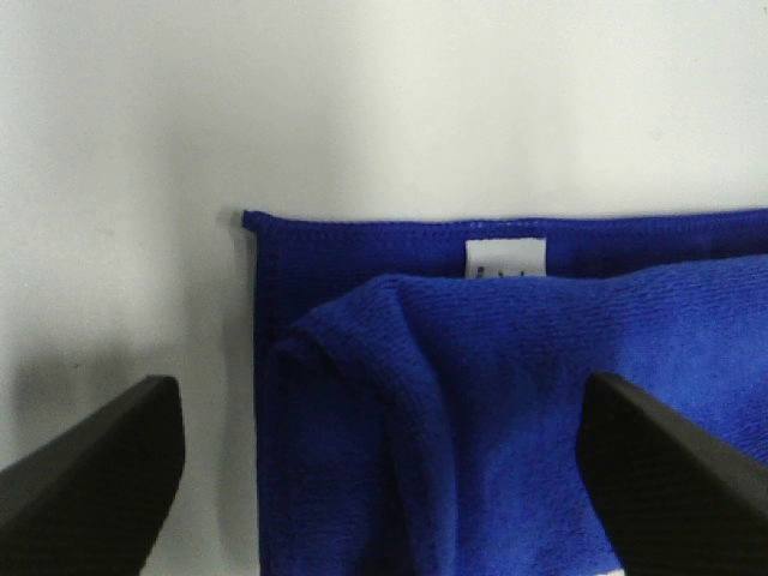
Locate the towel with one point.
(x=481, y=395)
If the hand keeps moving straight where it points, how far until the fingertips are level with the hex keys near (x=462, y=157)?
No hex keys in view.
